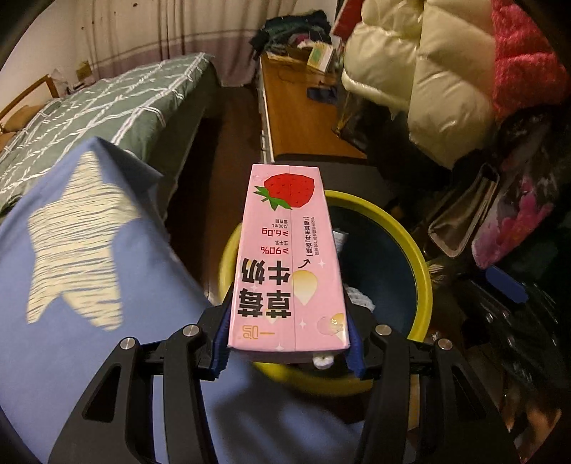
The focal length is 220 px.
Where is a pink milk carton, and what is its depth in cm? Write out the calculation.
Position in the image: (287, 264)
Endpoints: (237, 259), (338, 265)
Span in the image = sqrt((338 - 237)**2 + (265 - 259)**2) = 101 px
Actual span ~ 4.9 cm
Depth = focal length * actual span / span in the image = 220 * 4.9 / 101 = 10.7 cm
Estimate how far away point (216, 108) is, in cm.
187.2
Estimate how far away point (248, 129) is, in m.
1.658
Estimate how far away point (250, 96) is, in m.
2.084
